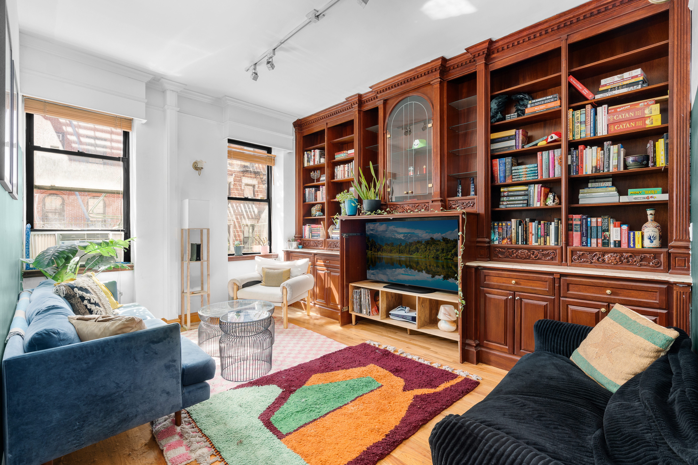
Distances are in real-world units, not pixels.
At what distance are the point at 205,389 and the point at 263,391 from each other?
52 centimetres

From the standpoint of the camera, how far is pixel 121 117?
12.1 feet

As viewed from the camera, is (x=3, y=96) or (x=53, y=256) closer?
(x=3, y=96)

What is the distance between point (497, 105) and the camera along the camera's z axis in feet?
10.3

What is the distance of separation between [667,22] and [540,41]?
0.83 meters

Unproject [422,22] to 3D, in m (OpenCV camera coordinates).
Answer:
(0.62, -1.77, 2.77)

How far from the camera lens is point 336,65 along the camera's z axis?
138 inches

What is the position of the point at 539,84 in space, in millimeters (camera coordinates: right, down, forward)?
(1719, -1338, 2967)

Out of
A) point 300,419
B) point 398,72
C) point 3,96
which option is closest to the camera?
point 3,96

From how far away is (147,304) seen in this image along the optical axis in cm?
385

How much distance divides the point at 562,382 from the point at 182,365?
2029 mm

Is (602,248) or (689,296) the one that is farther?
(602,248)

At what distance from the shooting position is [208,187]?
437 centimetres

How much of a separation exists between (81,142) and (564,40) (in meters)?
4.84

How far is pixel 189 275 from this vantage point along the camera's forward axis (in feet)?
13.0

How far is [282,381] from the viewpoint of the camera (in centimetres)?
257

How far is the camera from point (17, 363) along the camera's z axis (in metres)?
1.38

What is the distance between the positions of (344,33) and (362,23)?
0.22m

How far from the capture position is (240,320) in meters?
2.78

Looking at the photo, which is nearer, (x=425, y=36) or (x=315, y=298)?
(x=425, y=36)

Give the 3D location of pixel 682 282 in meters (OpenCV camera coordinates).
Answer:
(2.11, 0.32, 2.08)

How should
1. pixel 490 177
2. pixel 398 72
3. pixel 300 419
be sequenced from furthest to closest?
pixel 398 72, pixel 490 177, pixel 300 419

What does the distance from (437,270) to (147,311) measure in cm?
287
